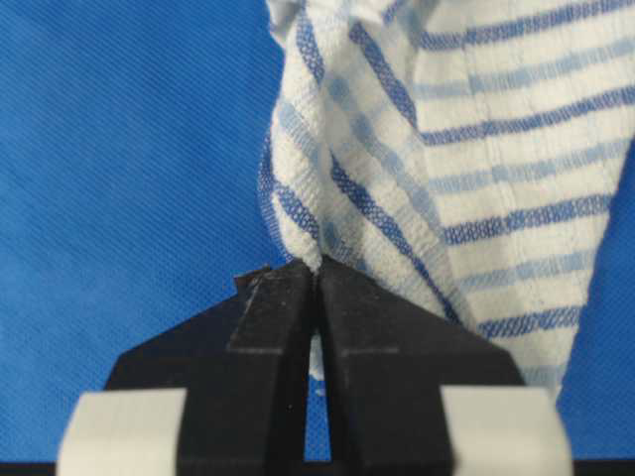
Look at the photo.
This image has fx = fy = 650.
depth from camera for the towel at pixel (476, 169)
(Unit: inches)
7.0
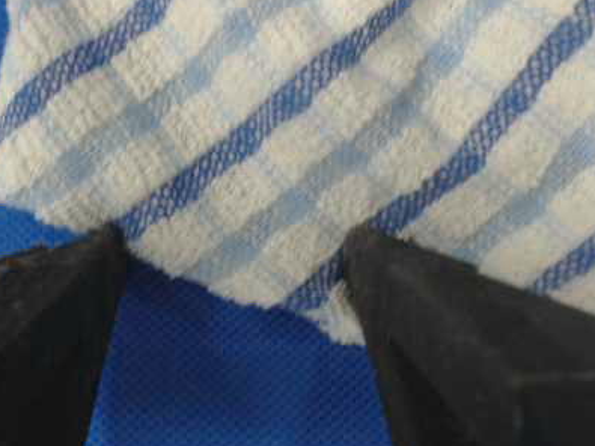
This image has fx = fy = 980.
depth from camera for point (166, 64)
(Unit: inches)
6.3
